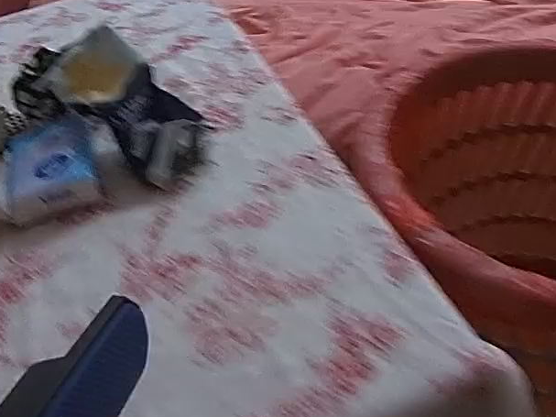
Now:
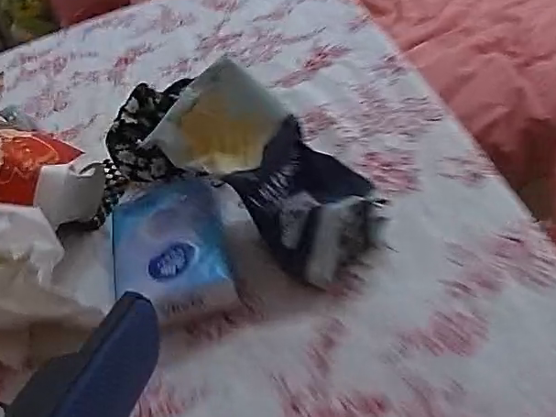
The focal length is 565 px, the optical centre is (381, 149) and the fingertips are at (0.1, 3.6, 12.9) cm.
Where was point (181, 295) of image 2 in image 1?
[57, 188]
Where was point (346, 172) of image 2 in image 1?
[185, 107]
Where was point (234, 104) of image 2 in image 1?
[106, 57]
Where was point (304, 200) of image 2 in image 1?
[151, 125]
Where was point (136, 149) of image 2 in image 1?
[33, 92]
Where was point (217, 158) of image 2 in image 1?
[91, 93]
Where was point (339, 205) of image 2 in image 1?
[175, 125]
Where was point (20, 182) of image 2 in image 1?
out of view
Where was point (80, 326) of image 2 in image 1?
out of view
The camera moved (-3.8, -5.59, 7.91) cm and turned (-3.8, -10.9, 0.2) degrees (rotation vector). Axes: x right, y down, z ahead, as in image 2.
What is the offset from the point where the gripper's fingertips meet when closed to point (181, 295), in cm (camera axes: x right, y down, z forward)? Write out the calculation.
Same point in image 1: (57, 188)
Lens distortion: large, but it mostly cancels out here
Without the rotation = (57, 188) rotated by (3.8, 10.9, -0.2) degrees = (188, 150)
Disparity in y = 150 - 295 = -145 px
Pixels from centre = 150 - 149 = 1 px
Depth = (focal length * move down - pixels from centre * move ahead) / disparity = (565 * (-5.59) - 1 * 7.91) / (-145) = (-3158.35 - 7.91) / (-145) = -3166.26 / (-145) = 21.8 cm
Right of the camera: about -8.3 cm
Down from the camera: about 6.1 cm
From the fingertips = (right, down, depth) - fingertips = (-8.3, 6.1, 21.8) - (0.1, 3.6, 12.9) = (-8.4, 2.5, 8.9) cm
Between the fingers? no
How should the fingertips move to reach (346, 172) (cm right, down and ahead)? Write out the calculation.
Same point in image 1: (185, 107)
Lens distortion: small
Without the rotation = (185, 107) rotated by (3.8, 10.9, -0.2) degrees = (298, 72)
Disparity in y = 72 - 172 = -100 px
Pixels from centre = 72 - 149 = -77 px
Depth = (focal length * move down - pixels from centre * move ahead) / disparity = (565 * (-5.59) - (-77) * 7.91) / (-100) = (-3158.35 - (-609.07)) / (-100) = -2549.28 / (-100) = 25.5 cm
Right of the camera = (x - centre x) * depth / focal length = (346 - 381) * 25.5 / 565 = -1.6 cm
Down from the camera = (y - centre y) * depth / focal length = (172 - 149) * 25.5 / 565 = 1.0 cm
From the fingertips = (right, down, depth) - fingertips = (-1.6, 1.0, 25.5) - (0.1, 3.6, 12.9) = (-1.7, -2.6, 12.6) cm
Between the fingers? no
